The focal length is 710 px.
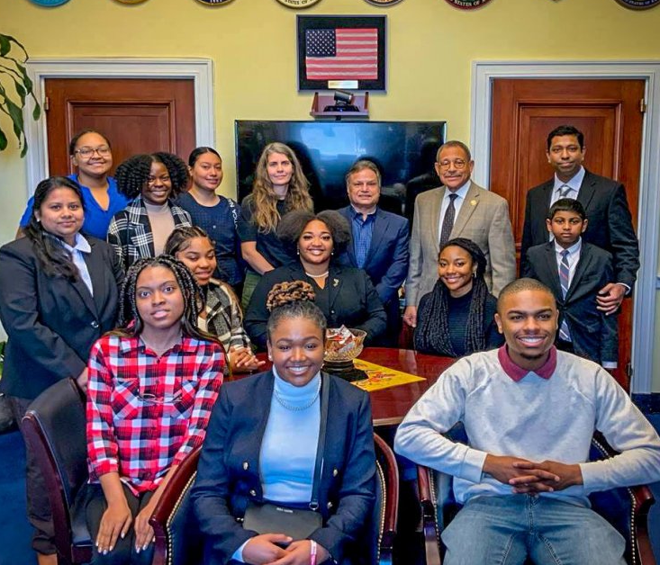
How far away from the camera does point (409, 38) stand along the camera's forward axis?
4.20 meters

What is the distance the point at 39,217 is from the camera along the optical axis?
2.53 m

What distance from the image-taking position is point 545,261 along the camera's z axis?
3208 mm

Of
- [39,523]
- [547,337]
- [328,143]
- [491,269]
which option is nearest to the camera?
[547,337]

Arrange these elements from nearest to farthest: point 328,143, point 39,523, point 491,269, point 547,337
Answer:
point 547,337, point 39,523, point 491,269, point 328,143

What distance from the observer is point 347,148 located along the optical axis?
4.15m

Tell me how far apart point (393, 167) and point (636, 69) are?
1.55m

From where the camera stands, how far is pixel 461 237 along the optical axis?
10.4ft

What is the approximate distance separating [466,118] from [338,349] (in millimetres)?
2276

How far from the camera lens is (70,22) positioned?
408cm

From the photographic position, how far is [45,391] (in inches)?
80.8

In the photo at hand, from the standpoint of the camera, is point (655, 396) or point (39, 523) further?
point (655, 396)

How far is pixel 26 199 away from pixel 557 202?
9.96 ft

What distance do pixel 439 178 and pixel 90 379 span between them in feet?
8.13

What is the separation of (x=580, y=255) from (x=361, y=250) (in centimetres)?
100

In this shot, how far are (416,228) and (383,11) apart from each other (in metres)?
1.42

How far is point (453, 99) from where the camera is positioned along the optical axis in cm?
426

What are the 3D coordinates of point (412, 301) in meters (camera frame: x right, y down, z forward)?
(0.42, 0.10, 3.60)

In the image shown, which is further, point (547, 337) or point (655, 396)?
point (655, 396)

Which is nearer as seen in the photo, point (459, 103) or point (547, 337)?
point (547, 337)

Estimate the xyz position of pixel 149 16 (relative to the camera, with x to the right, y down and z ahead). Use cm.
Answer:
(-106, -157, 410)

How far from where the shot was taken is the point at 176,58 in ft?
13.6

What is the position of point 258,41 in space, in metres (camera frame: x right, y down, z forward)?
(-0.42, -1.43, 4.16)
